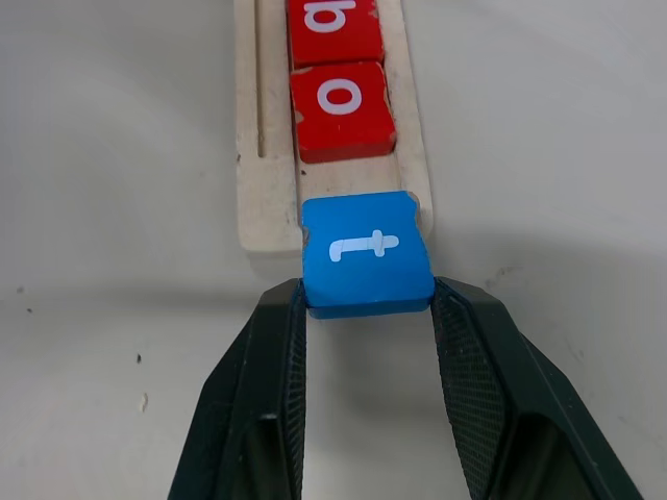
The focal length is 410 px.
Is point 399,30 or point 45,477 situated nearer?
point 45,477

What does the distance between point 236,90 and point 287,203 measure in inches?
1.92

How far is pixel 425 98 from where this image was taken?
5.74 inches

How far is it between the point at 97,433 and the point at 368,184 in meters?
0.109

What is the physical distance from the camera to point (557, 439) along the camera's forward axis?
5.8cm

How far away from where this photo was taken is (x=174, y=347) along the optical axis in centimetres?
12.2

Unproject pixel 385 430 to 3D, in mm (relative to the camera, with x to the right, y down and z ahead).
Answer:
(13, 44, 99)

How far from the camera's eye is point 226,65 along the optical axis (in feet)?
0.490

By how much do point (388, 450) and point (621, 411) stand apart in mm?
72

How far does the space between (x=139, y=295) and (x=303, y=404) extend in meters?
0.072

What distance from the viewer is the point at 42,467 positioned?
0.113 metres

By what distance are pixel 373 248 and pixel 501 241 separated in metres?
0.055

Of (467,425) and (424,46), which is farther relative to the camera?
(424,46)

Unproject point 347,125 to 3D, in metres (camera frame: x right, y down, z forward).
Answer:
(0.006, -0.040, 0.130)

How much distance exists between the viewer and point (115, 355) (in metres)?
0.121

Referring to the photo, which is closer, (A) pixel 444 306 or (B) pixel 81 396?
(A) pixel 444 306

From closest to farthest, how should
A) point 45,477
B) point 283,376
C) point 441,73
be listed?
point 283,376 < point 45,477 < point 441,73

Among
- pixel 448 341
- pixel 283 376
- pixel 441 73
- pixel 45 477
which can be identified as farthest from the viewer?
pixel 441 73

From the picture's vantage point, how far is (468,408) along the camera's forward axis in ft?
0.238

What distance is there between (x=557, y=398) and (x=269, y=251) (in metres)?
0.087

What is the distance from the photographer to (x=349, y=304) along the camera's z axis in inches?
3.60

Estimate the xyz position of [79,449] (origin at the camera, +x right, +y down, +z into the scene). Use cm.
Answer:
(-7.0, 5.6, 11.4)

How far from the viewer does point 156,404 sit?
0.385ft
